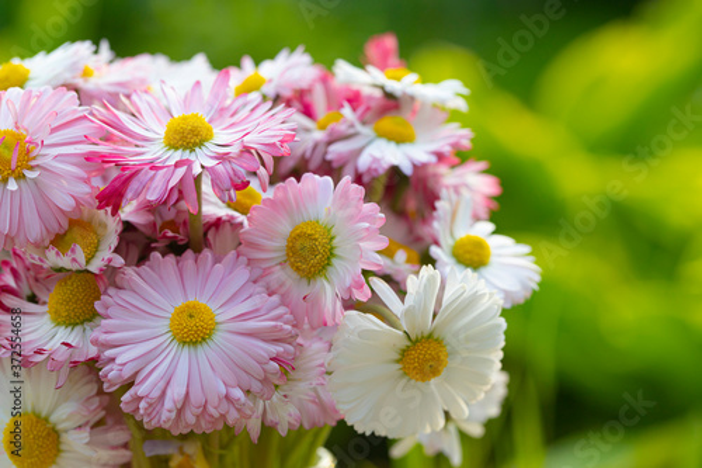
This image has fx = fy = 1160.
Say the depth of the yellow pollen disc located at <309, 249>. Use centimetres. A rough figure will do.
approx. 20 centimetres
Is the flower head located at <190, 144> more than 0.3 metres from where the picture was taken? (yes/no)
no
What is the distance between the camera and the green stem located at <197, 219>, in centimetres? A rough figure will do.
approx. 20 centimetres
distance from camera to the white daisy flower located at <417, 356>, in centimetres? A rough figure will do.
approx. 21 centimetres
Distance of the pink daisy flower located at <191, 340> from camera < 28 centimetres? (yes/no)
yes
